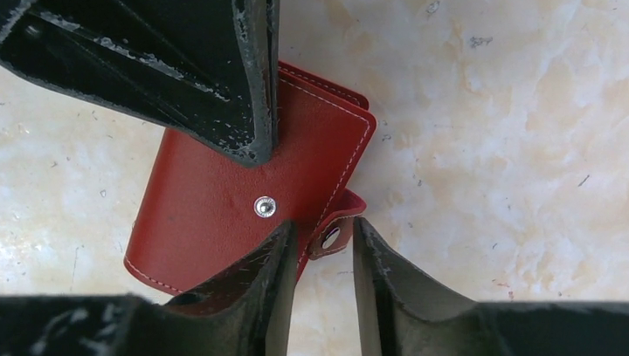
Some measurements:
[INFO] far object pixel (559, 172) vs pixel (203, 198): pixel (559, 172)
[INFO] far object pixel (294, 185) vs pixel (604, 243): pixel (604, 243)
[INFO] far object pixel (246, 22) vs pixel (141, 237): pixel (141, 237)
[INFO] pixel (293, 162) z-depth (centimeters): 14.7
